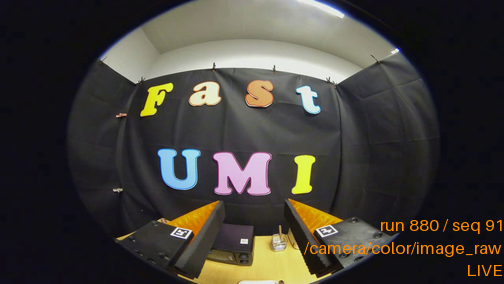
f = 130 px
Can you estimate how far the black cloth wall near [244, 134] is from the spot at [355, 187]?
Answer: 0.970 m
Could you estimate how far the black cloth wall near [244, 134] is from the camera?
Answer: 0.772 m
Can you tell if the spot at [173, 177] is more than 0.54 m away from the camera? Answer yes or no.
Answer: yes
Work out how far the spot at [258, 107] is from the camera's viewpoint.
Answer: 0.808 m
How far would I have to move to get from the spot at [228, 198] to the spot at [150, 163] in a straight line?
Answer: 0.649 m
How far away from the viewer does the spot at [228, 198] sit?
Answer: 0.712 m
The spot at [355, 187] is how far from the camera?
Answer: 0.689 m
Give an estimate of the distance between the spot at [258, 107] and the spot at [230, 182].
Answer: 0.579 m
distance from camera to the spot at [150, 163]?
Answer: 0.686 m
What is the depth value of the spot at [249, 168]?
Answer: 0.745 m
